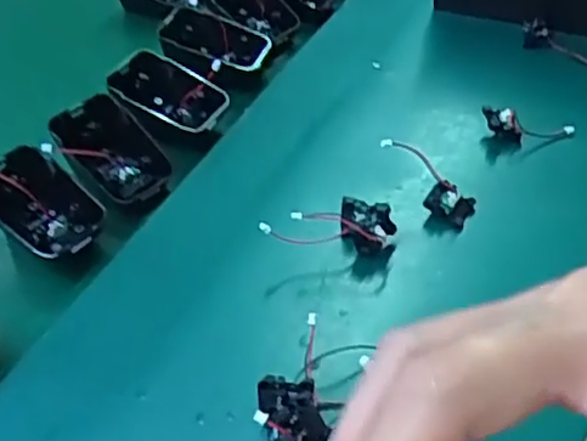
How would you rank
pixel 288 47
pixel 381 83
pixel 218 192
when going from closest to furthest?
pixel 218 192, pixel 381 83, pixel 288 47

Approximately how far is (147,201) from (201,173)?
37 mm

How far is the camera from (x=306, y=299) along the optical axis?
37.1cm

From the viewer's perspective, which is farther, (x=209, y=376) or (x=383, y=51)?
(x=383, y=51)

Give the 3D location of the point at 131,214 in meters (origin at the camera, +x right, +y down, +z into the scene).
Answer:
(-0.092, -0.003, 0.427)

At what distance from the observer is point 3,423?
0.34m

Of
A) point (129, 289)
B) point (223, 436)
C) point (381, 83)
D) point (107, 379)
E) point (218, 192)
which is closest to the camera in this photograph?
point (223, 436)

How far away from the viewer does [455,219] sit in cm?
38.7

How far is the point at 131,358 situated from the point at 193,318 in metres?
0.04

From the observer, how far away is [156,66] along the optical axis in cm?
48.9

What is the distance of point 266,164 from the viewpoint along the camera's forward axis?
0.44m

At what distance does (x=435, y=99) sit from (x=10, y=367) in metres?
0.30

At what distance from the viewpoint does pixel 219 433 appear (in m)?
0.31

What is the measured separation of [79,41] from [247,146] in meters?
0.22

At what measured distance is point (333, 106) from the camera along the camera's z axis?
0.46 meters

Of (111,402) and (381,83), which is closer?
(111,402)

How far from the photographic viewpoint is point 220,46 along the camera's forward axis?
51.8 centimetres

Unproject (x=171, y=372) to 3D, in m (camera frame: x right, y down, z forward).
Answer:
(-0.056, 0.070, 0.345)

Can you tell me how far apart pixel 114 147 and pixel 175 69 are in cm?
7.3

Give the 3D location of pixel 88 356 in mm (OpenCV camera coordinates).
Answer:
(-98, 65, 358)

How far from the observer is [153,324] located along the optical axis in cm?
37.0

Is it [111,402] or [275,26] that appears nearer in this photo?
[111,402]

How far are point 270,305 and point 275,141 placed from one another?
121 millimetres
